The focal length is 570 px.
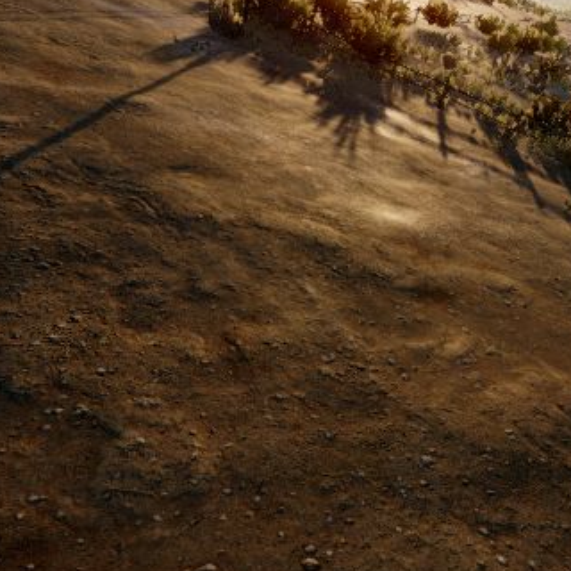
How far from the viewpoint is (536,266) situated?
948cm

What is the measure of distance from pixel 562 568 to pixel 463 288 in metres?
4.56

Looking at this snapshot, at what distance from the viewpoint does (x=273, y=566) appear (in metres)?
3.97

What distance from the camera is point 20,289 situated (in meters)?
6.19

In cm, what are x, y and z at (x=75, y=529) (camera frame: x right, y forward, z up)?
(-140, 404, -169)

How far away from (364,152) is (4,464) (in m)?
9.49

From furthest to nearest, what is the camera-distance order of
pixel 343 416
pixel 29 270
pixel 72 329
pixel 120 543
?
pixel 29 270, pixel 72 329, pixel 343 416, pixel 120 543

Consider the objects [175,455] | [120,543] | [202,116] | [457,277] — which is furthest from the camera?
[202,116]

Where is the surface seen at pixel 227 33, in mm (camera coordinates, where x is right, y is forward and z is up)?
(-1430, 18302, 7121)

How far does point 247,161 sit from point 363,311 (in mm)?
4110

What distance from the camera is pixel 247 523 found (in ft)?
14.0

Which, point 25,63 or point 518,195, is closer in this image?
point 25,63

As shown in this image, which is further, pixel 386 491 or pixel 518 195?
pixel 518 195

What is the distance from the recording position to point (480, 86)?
22425 mm

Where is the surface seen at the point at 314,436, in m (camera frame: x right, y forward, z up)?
(0.28, 5.13, -1.39)

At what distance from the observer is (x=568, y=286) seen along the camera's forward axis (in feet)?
29.8

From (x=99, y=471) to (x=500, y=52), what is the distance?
37866 millimetres

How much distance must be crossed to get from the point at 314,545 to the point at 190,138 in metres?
7.78

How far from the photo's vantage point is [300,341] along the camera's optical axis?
6286mm

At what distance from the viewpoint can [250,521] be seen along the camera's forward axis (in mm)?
4272

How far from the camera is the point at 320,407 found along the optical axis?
5.47 metres

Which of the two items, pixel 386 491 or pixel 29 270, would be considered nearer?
pixel 386 491

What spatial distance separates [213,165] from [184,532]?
6.63m
